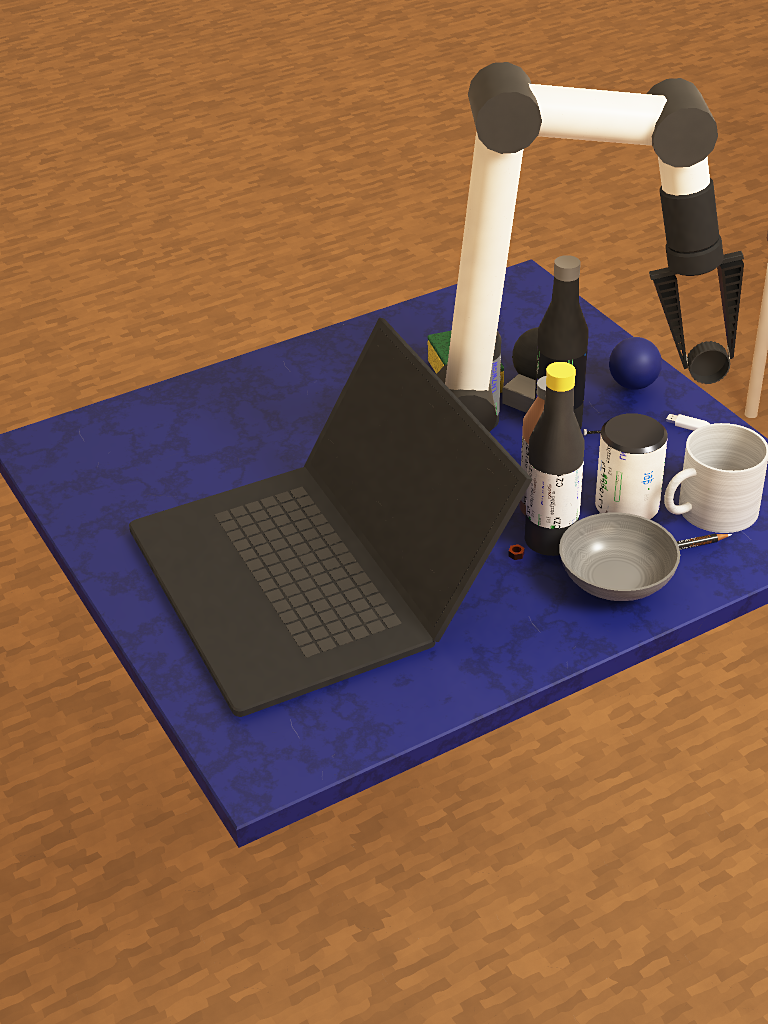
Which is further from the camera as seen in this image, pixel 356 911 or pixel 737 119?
pixel 737 119

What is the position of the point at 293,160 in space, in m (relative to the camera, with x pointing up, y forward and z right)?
(1.019, 4.470, -0.262)

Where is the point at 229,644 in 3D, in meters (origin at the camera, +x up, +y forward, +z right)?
(-0.139, 1.616, -0.162)

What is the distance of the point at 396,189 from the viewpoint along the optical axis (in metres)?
4.318

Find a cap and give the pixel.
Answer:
(708, 362)

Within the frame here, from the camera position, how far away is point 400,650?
160.3 cm

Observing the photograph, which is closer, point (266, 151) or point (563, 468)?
point (563, 468)

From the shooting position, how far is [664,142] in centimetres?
156.8

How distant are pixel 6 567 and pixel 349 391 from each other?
152.3 centimetres

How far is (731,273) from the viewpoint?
168.8 centimetres

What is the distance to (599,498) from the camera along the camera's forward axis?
1.771m

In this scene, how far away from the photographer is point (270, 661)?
1.595 meters

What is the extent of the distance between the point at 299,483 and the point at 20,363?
2040 millimetres

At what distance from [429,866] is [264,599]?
997 mm

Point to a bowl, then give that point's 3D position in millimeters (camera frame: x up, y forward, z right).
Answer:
[619, 555], at (-49, 1722, 263)

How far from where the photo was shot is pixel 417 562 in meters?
1.653

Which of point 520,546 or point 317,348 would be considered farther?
point 317,348

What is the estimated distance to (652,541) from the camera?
1.710m

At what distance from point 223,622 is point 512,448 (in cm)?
45.3
